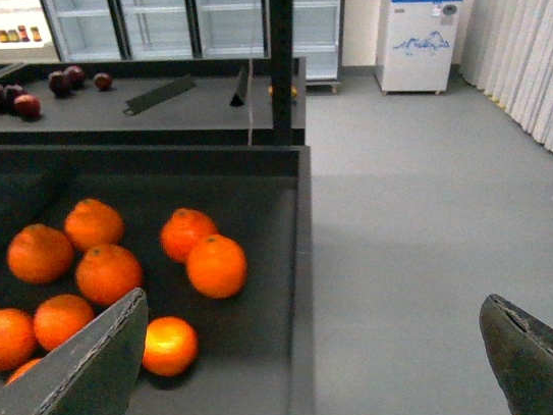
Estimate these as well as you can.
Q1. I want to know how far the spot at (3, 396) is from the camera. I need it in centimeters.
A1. 6.5 cm

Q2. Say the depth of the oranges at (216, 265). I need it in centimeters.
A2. 60.2 cm

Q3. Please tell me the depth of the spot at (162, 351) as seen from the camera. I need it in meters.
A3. 0.500 m

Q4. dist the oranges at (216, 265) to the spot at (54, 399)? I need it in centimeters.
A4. 54.3 cm

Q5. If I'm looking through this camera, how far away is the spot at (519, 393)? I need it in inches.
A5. 3.3 in

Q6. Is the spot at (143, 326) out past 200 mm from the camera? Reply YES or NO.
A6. NO

